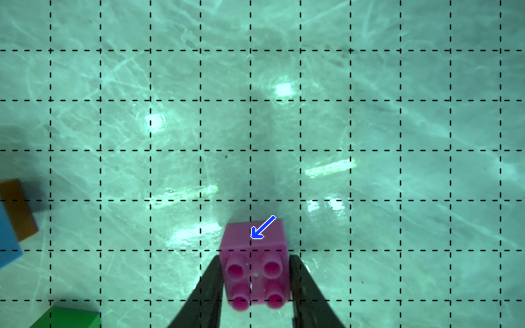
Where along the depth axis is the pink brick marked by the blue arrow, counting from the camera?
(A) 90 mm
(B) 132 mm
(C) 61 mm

(A) 90 mm

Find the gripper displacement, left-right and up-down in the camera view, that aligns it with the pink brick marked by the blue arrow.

left 3 mm and up 17 mm

